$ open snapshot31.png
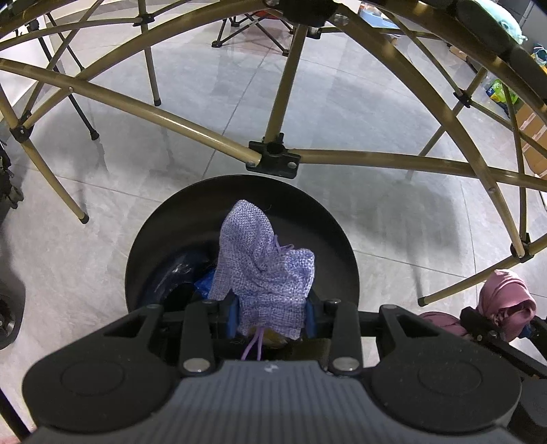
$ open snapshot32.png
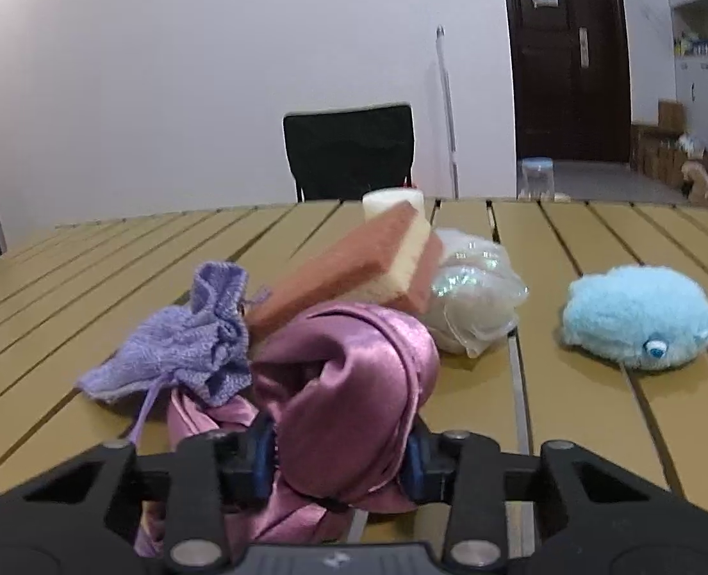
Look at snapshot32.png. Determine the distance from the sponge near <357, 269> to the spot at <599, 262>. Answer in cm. 25
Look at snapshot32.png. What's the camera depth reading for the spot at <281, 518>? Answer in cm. 11
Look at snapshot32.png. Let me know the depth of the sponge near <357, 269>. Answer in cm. 18
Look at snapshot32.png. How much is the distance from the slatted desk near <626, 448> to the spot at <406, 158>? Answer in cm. 117
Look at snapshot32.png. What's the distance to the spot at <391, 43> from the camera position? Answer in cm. 157
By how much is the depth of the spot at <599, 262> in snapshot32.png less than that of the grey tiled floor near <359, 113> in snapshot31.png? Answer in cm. 44
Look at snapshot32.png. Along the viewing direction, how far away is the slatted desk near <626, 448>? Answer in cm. 16
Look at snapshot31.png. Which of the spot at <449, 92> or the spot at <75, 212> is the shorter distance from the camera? spot at <75, 212>
